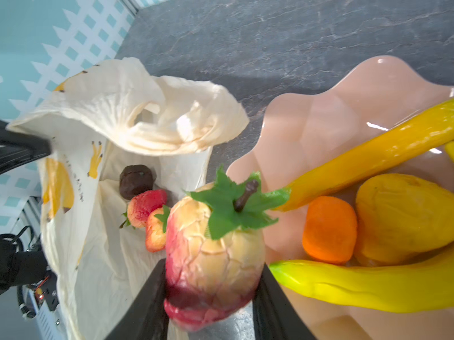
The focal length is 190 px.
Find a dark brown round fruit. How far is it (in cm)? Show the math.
Location: (138, 179)
Edge pixels: (128, 166), (141, 193)
Apparent size = sqrt((141 - 128)^2 + (193 - 166)^2) = 30 px
Actual size: about 5.4 cm
Distance = focal length * actual size / apparent size = 190 * 5.4 / 30 = 34.2 cm
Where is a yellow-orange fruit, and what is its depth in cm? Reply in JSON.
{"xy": [409, 217], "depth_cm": 14.0}
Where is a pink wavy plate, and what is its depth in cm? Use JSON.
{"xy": [311, 123], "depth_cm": 22.9}
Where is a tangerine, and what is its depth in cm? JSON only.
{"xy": [329, 230], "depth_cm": 17.3}
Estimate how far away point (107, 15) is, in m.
0.681
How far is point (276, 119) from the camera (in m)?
0.223
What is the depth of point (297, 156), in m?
0.238
